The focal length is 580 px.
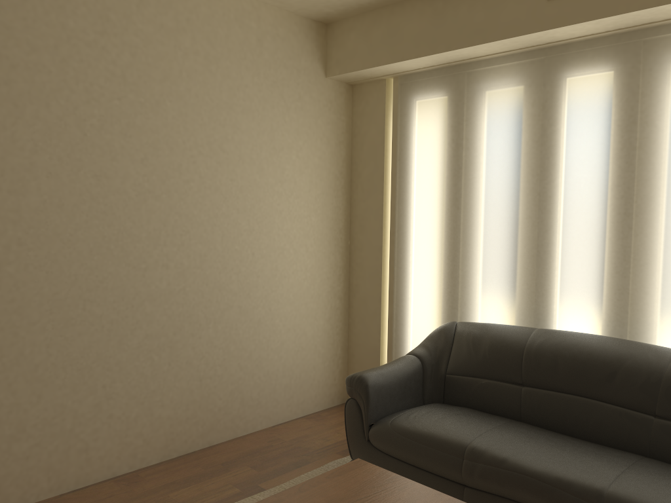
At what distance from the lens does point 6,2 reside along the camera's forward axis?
9.42 feet

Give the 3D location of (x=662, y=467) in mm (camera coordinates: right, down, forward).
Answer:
(1455, 963, 2583)

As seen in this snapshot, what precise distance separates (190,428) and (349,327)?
1556 millimetres

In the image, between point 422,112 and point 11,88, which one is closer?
point 11,88

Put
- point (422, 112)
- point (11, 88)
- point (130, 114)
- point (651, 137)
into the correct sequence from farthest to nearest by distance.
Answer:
point (422, 112) → point (130, 114) → point (651, 137) → point (11, 88)

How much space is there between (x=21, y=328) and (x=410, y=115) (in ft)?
9.39

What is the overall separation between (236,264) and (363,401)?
51.6 inches

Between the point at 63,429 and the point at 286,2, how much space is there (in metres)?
3.02

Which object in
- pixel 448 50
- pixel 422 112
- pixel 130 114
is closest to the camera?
pixel 130 114

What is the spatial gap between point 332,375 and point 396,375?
1.32 metres

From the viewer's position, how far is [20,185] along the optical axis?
9.72 ft

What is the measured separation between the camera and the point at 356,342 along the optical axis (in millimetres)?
4736

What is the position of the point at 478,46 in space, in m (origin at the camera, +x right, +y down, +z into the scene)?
(0.87, -1.25, 3.55)

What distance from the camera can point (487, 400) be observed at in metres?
3.37

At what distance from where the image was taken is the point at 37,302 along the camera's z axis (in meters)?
3.05

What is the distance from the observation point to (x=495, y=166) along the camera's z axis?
12.4 feet

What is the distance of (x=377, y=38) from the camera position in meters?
4.08

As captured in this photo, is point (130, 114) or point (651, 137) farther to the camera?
point (130, 114)

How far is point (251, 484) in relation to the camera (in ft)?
11.0

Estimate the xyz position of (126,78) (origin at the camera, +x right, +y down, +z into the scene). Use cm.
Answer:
(-120, -99, 333)

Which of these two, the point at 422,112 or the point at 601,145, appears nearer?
the point at 601,145

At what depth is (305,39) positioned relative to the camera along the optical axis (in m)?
4.28

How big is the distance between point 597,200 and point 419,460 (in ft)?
5.83
